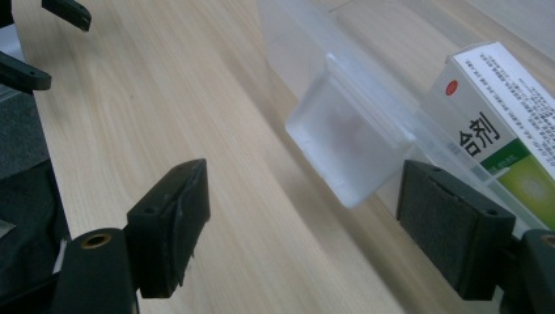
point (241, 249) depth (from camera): 20.4 cm.
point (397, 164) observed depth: 13.2 cm.
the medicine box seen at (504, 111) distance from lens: 12.7 cm.
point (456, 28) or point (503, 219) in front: Point (503, 219).
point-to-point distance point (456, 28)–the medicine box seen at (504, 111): 19.4 cm.
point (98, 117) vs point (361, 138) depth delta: 11.8 cm.
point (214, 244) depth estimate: 20.7 cm.
